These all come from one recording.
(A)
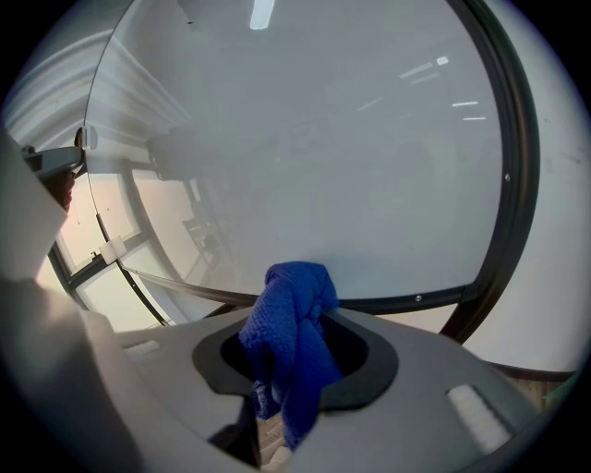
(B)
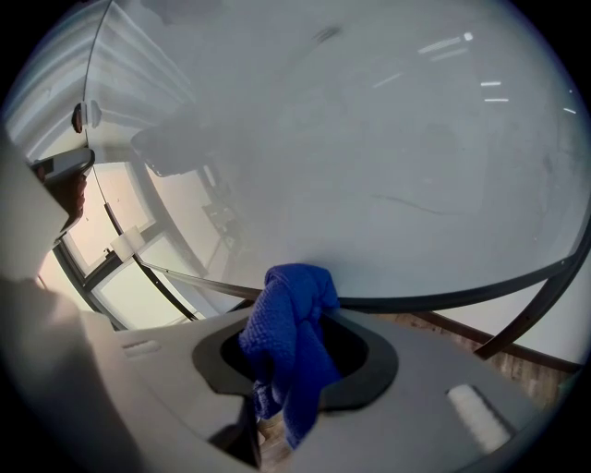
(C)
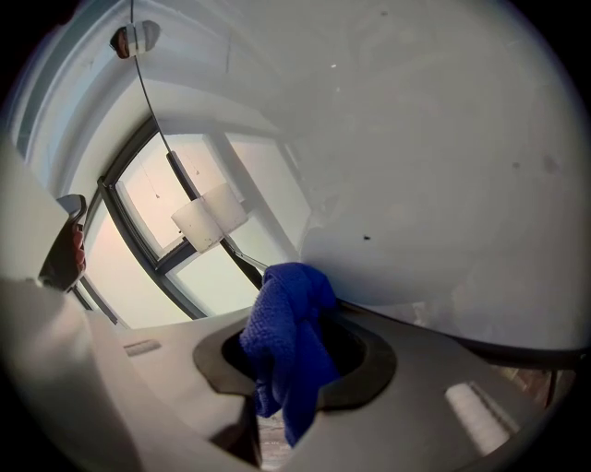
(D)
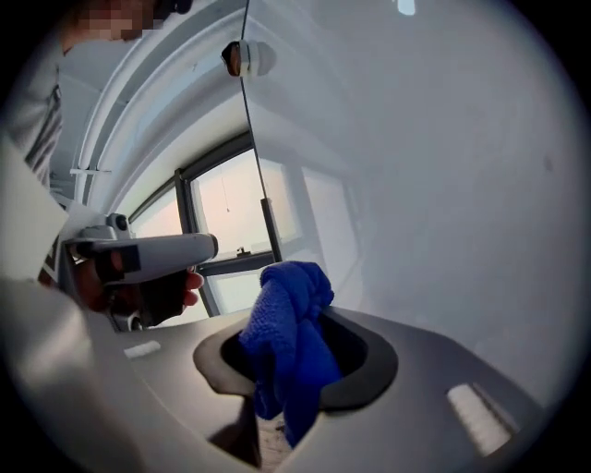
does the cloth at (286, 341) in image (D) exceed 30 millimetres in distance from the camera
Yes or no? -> Yes
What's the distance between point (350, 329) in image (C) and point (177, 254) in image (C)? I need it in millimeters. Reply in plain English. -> Best guess: 1173 millimetres.
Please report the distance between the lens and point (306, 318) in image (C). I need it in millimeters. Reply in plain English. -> About 80 millimetres from the camera.
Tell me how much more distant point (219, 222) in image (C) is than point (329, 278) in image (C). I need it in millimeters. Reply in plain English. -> Point (219, 222) in image (C) is farther by 158 millimetres.
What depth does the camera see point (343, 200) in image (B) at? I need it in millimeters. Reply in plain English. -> 75 millimetres or so.
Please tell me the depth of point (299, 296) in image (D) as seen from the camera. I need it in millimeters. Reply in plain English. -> 79 millimetres, roughly.
